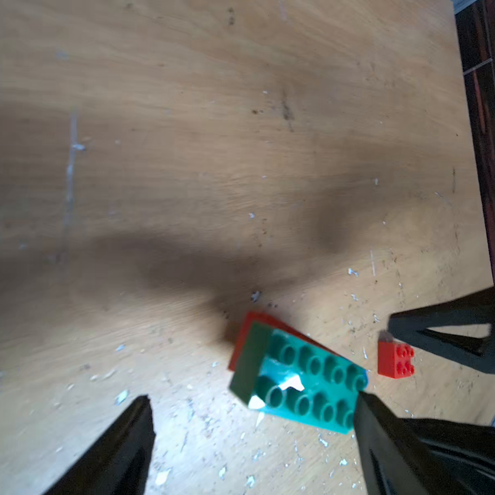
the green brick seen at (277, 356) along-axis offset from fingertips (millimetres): 33
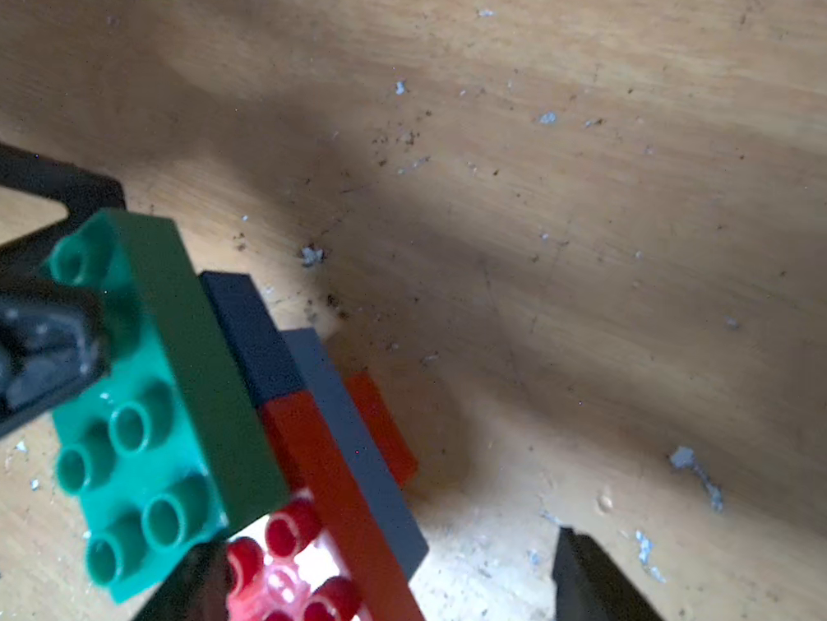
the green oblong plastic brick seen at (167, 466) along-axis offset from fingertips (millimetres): 13
